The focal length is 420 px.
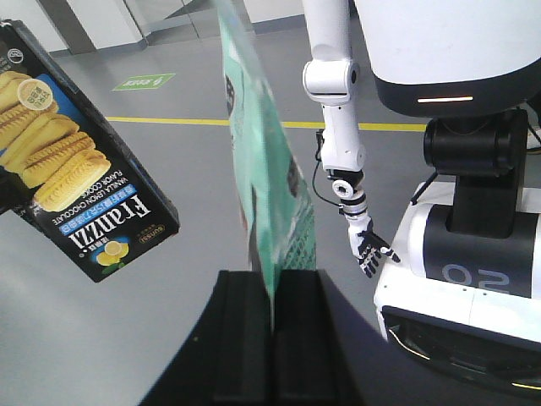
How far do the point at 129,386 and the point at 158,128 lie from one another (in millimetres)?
2007

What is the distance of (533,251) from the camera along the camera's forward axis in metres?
0.809

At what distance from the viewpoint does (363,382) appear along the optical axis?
67 mm

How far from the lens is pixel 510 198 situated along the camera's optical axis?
87.9 centimetres

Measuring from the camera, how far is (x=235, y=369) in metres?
0.074

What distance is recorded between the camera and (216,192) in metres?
2.118

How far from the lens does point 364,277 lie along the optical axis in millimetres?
1403

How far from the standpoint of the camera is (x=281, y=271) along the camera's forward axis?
0.104m

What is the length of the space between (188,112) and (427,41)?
266.4 centimetres

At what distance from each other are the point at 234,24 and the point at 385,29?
1.810 ft

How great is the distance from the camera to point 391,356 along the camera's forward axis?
0.076m

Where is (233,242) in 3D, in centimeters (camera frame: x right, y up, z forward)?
(-15.2, -22.9, 177.2)

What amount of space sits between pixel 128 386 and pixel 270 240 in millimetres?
1515

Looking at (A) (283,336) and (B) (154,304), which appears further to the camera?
(B) (154,304)

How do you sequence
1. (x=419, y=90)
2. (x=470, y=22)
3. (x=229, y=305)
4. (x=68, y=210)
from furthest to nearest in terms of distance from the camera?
(x=419, y=90), (x=470, y=22), (x=68, y=210), (x=229, y=305)

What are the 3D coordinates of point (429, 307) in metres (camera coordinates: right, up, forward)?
(0.353, -0.263, 0.925)

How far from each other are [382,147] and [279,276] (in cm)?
191.0

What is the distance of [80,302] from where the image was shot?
1810mm

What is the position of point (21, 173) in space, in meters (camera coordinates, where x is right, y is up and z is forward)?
(-0.181, 0.011, 0.308)

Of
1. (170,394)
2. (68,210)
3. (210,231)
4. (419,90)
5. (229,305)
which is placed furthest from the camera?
(210,231)

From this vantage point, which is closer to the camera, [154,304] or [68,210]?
[68,210]

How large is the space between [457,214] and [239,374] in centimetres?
93.4
